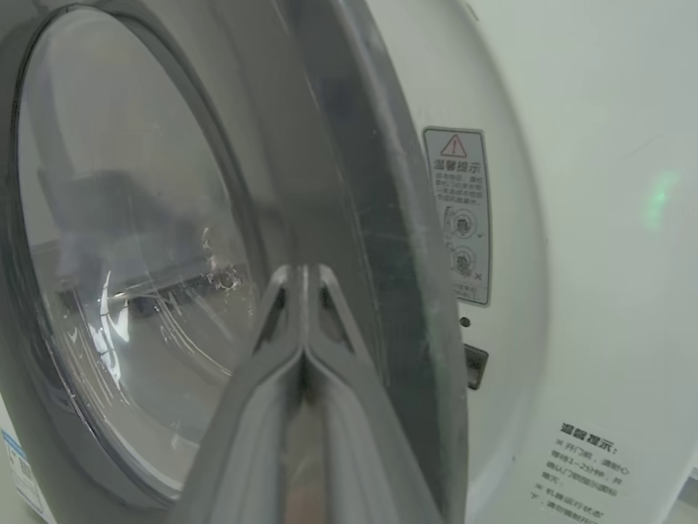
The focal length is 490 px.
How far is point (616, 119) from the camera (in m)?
0.149
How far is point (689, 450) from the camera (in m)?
0.158
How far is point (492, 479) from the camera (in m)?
0.207
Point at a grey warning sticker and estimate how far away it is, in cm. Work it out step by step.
Location: (453, 145)
Edge pixels: (452, 129), (477, 303)
Size in the image = √((477 - 452)² + (303 - 129)²) = 176 px
Physical size ≈ 6.9 cm
Distance = focal length × physical size / size in the image = 490 × 6.9 / 176 = 19.2 cm
